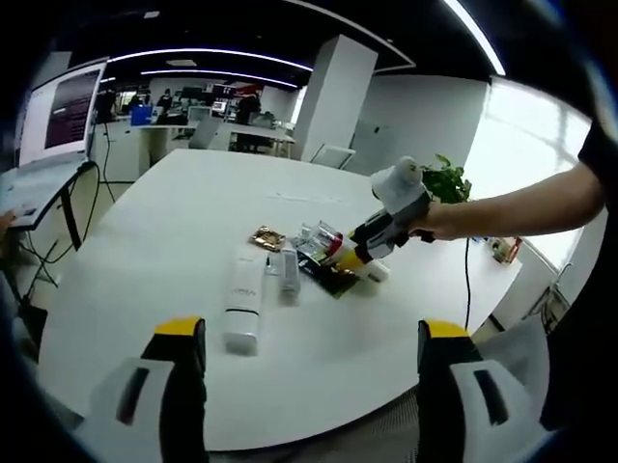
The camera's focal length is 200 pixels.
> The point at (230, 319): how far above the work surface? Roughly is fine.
~1 inch.
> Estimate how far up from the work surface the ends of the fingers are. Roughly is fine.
~5 inches.
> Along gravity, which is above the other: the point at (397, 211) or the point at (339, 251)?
The point at (397, 211).
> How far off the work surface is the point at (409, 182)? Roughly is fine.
~8 inches.
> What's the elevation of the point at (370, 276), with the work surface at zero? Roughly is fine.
~1 inch.
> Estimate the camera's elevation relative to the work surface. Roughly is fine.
~9 inches.
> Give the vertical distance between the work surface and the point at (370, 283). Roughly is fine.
~0 inches.
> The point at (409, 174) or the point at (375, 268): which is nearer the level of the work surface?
The point at (375, 268).
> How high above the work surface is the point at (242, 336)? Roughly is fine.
~1 inch.
